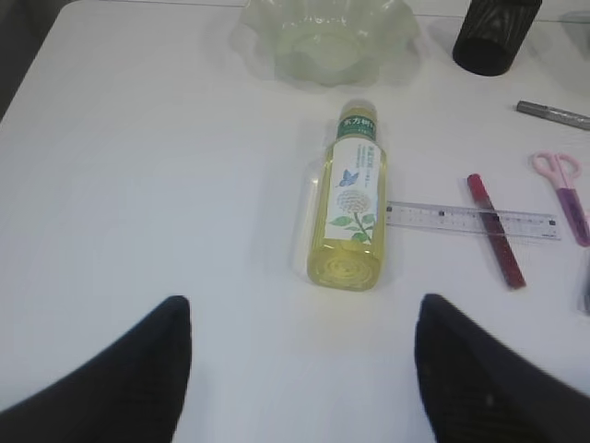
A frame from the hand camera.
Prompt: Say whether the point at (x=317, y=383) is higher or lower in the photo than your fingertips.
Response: Lower.

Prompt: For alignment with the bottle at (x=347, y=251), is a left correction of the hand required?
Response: No.

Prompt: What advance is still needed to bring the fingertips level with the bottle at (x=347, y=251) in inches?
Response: 8.5 in.

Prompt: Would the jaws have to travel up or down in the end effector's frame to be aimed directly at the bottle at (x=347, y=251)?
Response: Down.

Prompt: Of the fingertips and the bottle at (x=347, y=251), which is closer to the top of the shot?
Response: The bottle at (x=347, y=251).

